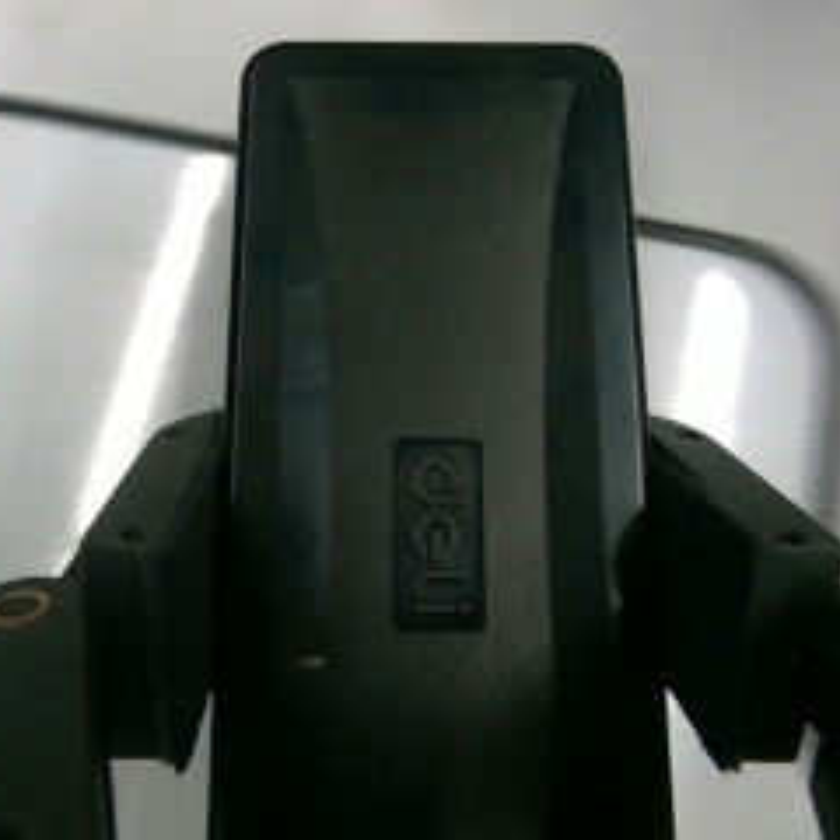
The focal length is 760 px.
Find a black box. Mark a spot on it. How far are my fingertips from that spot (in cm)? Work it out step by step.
Where the fingertips would meet: at (422, 470), depth ≈ 11.4 cm
Black box: at (428, 439), depth ≈ 7.8 cm
Ahead = object depth - fingertip depth = 7.8 - 11.4 = -3.6 cm
Right of the fingertips ≈ -0.2 cm
Down from the fingertips ≈ -0.6 cm
Distance = sqrt(ahead^2 + right^2 + down^2) = sqrt((-3.6)^2 + (-0.2)^2 + (-0.6)^2) = 3.7 cm
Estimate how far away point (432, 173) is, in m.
0.084
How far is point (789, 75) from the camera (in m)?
0.129
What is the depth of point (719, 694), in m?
0.068
